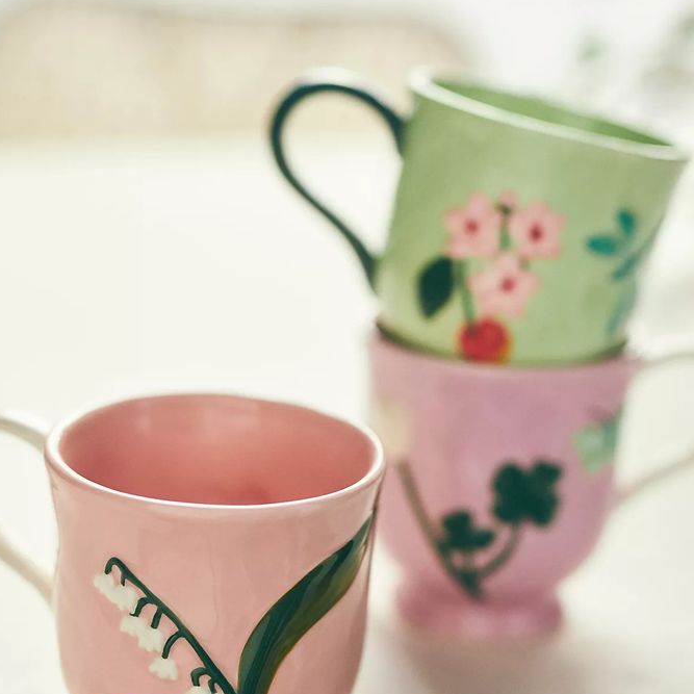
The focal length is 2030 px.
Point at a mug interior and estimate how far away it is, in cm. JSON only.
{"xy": [215, 451], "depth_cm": 57.3}
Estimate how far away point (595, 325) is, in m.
0.61
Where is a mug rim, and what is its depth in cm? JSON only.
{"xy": [198, 507], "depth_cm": 48.5}
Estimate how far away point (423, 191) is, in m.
0.61
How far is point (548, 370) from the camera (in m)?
0.61
